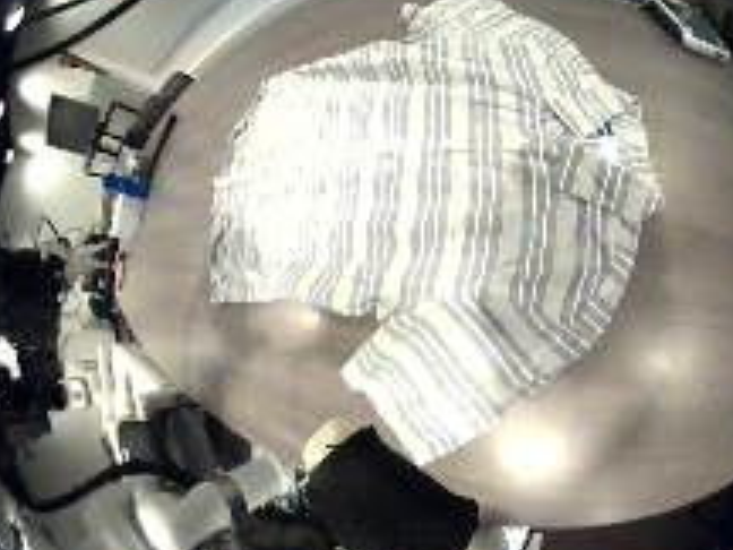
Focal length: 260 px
does the striped short-sleeved shirt at (429,188) exceed 50 cm in distance from the camera
no
Compute the depth of the point at (503,225) in camera coordinates. Answer in cm. Digits only.
24.9
Depth ordering question: the point at (520,269) in front of the point at (239,497) relative to the camera?
yes
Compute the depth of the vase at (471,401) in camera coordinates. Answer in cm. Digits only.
not visible
